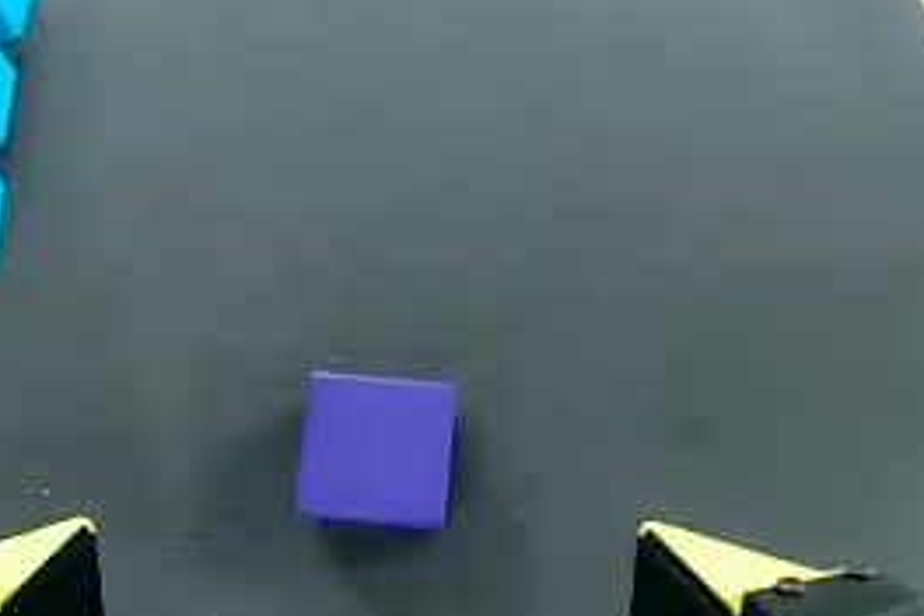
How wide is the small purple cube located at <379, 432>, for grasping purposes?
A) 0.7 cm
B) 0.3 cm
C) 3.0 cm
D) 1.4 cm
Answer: C
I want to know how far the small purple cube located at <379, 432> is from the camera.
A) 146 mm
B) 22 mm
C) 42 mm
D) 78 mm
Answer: A
